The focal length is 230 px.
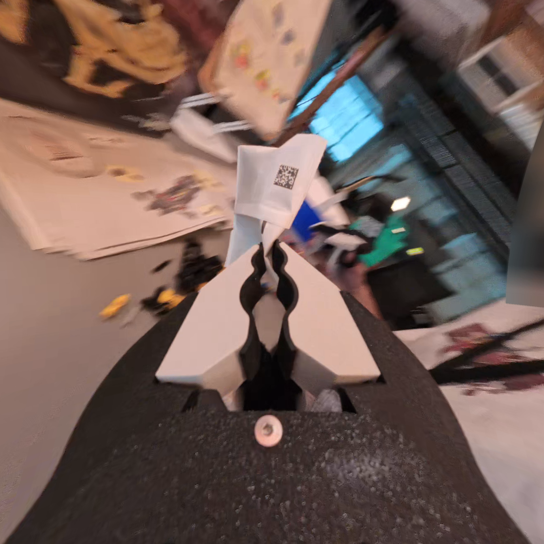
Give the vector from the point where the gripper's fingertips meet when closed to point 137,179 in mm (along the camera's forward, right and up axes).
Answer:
(174, -192, 118)

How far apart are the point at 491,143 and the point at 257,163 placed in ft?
18.52

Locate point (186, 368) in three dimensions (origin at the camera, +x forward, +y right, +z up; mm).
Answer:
(66, -25, -28)

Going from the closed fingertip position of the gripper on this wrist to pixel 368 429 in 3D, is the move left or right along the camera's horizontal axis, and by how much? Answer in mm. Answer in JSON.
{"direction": "right", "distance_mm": 21}

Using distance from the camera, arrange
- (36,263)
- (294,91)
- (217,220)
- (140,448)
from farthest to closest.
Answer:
(294,91), (217,220), (36,263), (140,448)

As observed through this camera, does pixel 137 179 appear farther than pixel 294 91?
No

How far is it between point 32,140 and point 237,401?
35.1cm

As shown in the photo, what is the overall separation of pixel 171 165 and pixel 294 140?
0.35 metres

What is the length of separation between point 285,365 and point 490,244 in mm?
6689

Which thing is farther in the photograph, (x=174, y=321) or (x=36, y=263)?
(x=36, y=263)

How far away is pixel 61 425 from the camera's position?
5.77 inches

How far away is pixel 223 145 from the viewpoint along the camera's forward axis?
72.0cm

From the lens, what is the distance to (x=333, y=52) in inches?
191.36

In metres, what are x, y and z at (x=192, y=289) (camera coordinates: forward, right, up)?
(0.278, -0.096, -0.022)

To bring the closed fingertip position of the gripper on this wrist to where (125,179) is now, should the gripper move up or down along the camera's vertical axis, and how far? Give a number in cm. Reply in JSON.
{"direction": "up", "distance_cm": 11.3}

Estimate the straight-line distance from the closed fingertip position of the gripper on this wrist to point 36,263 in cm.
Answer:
19.5

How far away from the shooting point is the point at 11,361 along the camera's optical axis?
0.480 ft

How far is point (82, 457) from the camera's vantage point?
1.92 inches

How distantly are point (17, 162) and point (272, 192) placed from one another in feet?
0.88

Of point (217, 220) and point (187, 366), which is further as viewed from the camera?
point (217, 220)

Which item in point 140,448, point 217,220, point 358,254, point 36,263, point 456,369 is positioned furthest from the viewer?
point 358,254

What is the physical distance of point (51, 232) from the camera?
206 mm

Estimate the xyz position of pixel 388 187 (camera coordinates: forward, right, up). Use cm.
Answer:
(491.9, 250.1, 181.7)

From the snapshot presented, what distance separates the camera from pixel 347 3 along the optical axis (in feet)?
13.89

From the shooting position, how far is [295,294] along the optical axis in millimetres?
95

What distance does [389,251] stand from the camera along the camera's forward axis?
1.50m

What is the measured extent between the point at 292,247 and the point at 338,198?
0.653ft
